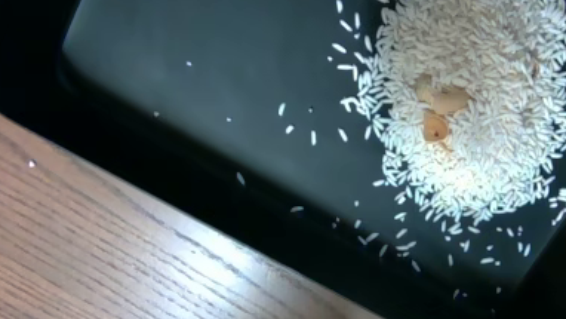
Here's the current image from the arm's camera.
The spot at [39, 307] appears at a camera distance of 27 cm.
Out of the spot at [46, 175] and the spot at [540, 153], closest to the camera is the spot at [540, 153].
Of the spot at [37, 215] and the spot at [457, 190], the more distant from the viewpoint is the spot at [37, 215].
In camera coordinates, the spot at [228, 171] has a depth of 24 cm.
